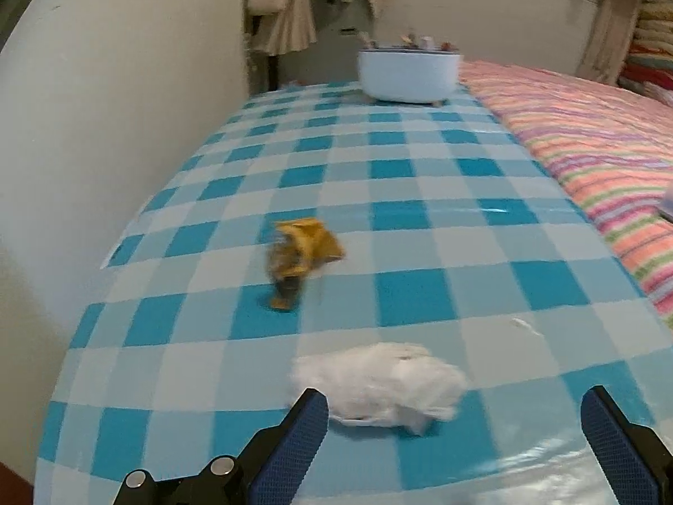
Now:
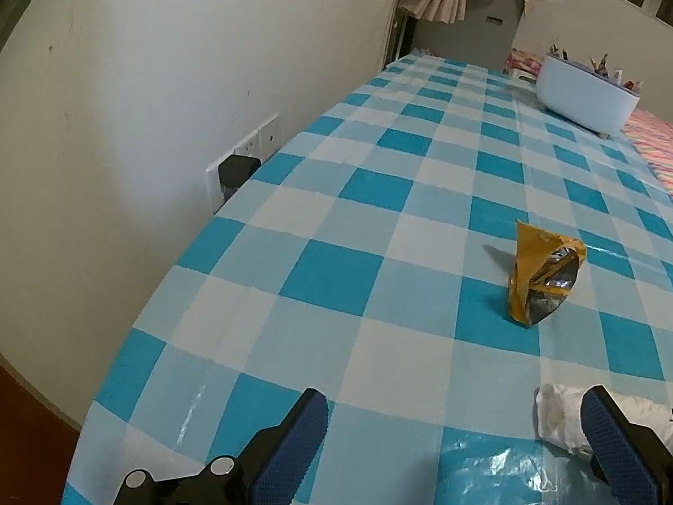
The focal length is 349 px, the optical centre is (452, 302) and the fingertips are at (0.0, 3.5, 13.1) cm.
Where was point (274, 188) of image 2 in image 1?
[122, 268]
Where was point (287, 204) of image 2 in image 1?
[129, 277]
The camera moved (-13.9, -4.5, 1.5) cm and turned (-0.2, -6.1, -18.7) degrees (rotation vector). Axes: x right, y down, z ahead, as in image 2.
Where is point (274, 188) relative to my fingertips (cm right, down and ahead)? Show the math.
In image 1: (122, 268)
Lens distortion: too large to triangulate
Depth by eye ≈ 26.2 cm
Right of the camera ≈ -15.5 cm
Down from the camera ≈ -9.8 cm
Offset = (right, down, depth) - fingertips = (-15.5, -9.8, 26.2) - (0.0, 3.5, 13.1) = (-15.5, -13.3, 13.1) cm
Would closing now pinch that exact spot? no
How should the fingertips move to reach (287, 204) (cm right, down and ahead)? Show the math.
In image 1: (129, 277)
Lens distortion: too large to triangulate
Depth by eye ≈ 25.2 cm
Right of the camera ≈ -13.4 cm
Down from the camera ≈ -8.0 cm
Offset = (right, down, depth) - fingertips = (-13.4, -8.0, 25.2) - (0.0, 3.5, 13.1) = (-13.4, -11.5, 12.1) cm
Would closing now pinch that exact spot? no
